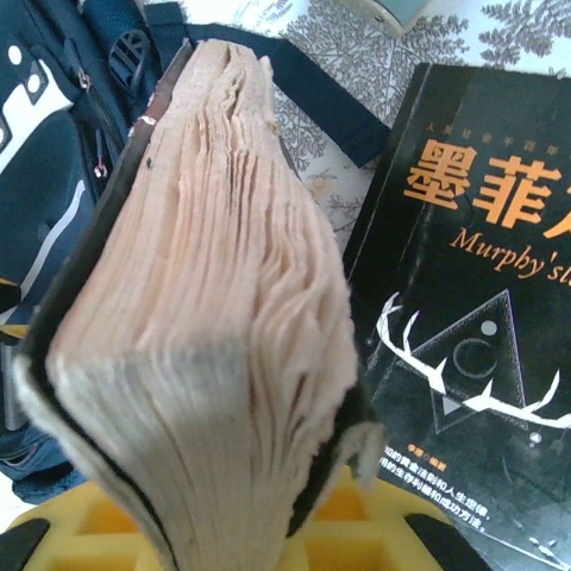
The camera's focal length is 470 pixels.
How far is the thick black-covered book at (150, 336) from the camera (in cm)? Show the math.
Actual size ≈ 4.4 cm
Endpoints: (16, 386), (342, 266)
Apparent size = √((342 - 16)² + (386 - 266)²) = 347 px
Depth = focal length × actual size / apparent size = 470 × 4.4 / 347 = 6.0 cm
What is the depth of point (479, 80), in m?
0.20
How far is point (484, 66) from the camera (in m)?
0.21
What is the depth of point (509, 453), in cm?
19.3
